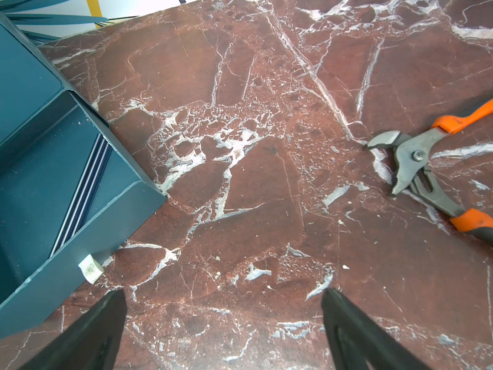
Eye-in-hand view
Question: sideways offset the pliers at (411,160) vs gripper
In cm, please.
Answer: 18.9 cm right or so.

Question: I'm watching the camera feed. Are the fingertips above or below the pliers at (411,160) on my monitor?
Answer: The fingertips appear below the pliers at (411,160) in the image.

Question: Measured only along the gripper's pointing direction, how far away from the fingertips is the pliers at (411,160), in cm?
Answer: Approximately 13.5 cm.

